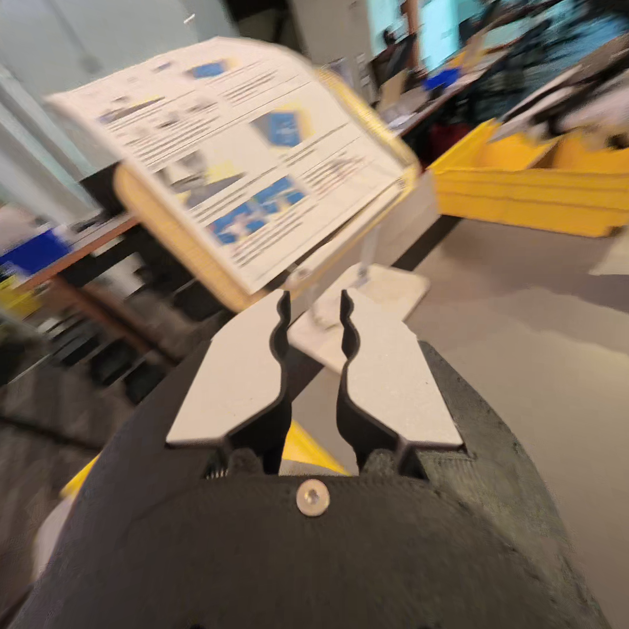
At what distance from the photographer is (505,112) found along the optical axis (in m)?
3.298

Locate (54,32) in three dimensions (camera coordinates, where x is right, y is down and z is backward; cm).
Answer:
(-265.3, -287.4, -269.0)

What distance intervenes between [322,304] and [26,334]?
4847 mm

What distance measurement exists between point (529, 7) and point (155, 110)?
17.798 feet

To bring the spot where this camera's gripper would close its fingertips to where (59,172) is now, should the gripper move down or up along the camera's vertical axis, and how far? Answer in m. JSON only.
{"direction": "up", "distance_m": 1.562}

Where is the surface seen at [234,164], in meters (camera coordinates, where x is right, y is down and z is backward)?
(-0.094, -0.177, -0.310)

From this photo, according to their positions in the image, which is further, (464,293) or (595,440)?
(464,293)

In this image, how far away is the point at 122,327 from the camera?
5.359ft

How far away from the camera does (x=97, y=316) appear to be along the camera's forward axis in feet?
5.409

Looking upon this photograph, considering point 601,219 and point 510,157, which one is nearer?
point 601,219

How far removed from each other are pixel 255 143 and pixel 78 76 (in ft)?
14.150

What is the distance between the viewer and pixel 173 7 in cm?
321.4

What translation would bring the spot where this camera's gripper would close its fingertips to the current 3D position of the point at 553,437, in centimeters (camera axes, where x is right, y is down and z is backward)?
(23.8, 13.3, -12.0)

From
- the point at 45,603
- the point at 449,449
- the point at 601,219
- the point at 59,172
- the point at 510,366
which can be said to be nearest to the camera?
the point at 45,603

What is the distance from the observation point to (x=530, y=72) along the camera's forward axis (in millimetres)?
4037

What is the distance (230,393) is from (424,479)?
5.1 cm

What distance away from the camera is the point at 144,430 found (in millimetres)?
64

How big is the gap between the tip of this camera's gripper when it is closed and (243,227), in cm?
19.4

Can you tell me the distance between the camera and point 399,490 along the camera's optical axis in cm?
5.0

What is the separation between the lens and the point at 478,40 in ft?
8.754

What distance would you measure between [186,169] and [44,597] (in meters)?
0.341

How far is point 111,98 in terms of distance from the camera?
331mm

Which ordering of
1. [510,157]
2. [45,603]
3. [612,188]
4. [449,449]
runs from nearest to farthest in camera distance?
[45,603], [449,449], [612,188], [510,157]

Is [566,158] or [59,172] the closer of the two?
[566,158]

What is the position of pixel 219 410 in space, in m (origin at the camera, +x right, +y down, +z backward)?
(-0.025, 0.025, -0.069)

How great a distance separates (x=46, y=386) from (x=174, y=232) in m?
3.670

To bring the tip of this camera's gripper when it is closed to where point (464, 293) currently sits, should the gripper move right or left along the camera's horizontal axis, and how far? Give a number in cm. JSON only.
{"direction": "right", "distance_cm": 23.6}
